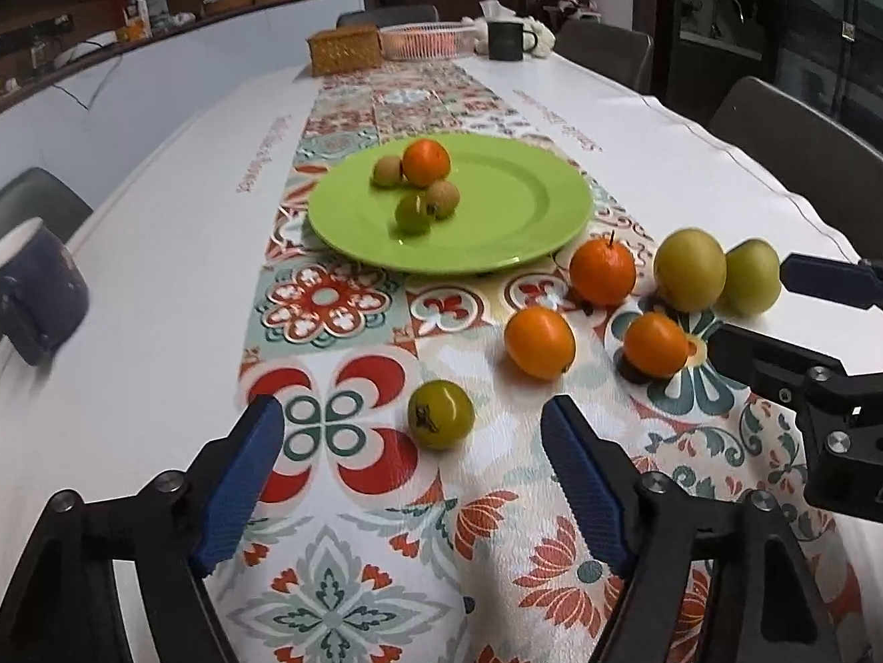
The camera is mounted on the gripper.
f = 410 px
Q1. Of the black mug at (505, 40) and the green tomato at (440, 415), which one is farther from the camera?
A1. The black mug

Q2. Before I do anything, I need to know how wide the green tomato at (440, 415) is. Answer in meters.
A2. Around 0.03 m

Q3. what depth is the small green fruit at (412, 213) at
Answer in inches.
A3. Around 11 in

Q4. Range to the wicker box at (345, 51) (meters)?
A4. Around 0.80 m

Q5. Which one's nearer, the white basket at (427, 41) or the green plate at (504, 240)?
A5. The green plate

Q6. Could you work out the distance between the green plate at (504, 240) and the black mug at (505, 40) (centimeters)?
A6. Around 77 cm

